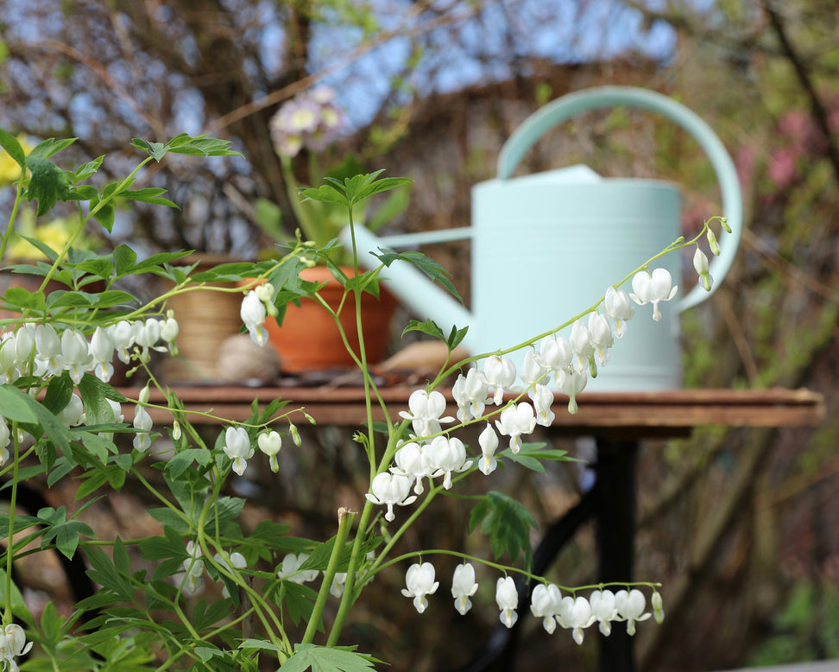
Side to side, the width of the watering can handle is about 22 centimetres.
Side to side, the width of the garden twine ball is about 6 centimetres.
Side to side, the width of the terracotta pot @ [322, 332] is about 13 centimetres.
